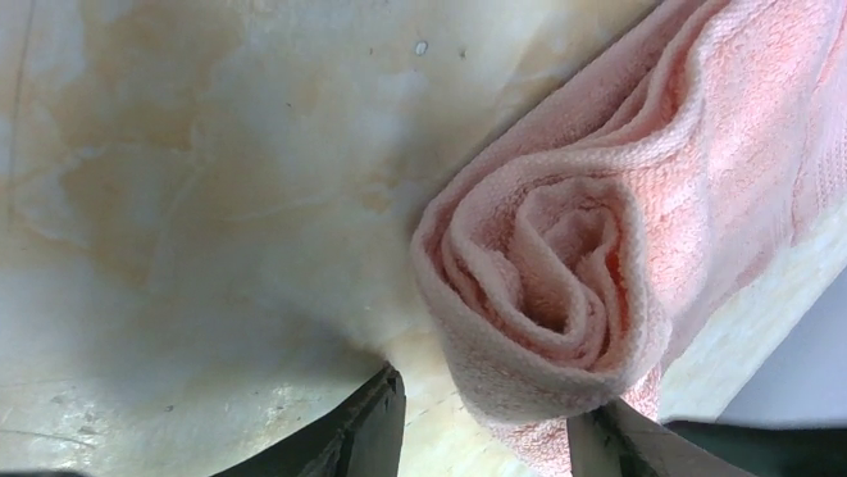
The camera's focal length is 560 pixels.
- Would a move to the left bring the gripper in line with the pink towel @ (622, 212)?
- nope
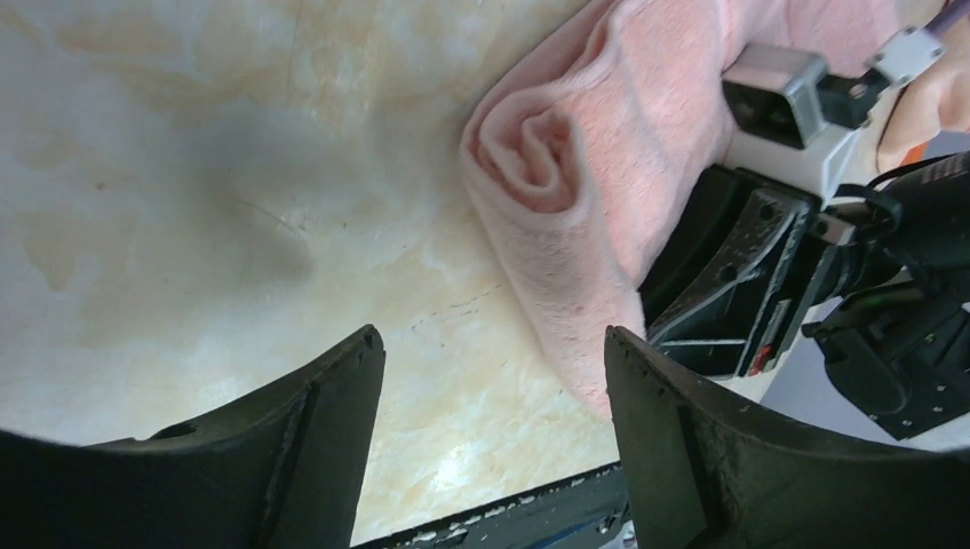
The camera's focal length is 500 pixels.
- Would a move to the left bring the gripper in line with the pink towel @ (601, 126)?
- nope
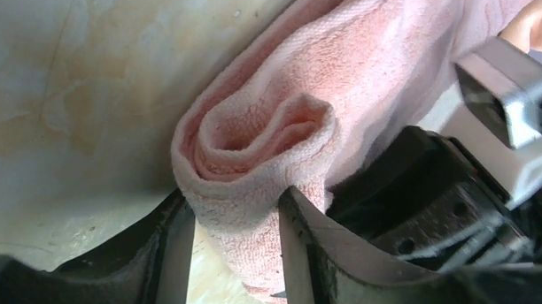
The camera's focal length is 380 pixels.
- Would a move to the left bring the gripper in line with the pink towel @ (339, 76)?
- nope
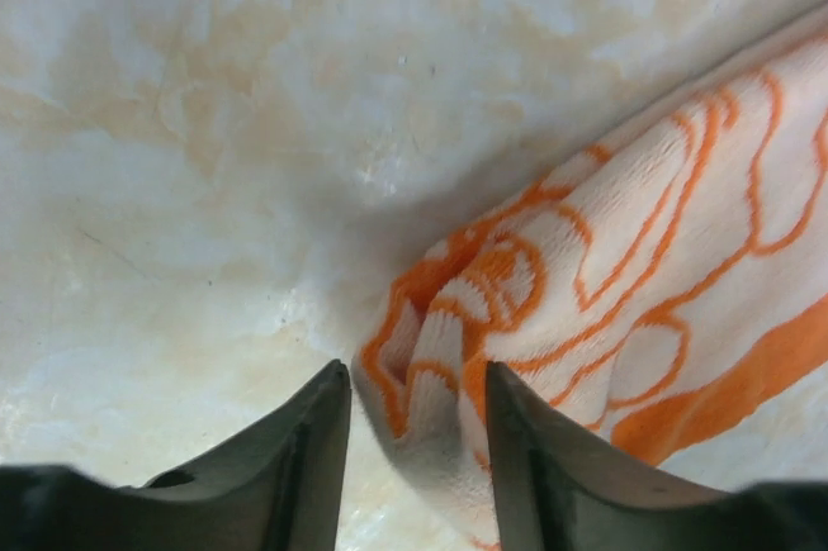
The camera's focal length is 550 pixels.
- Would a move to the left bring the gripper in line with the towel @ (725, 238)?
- nope
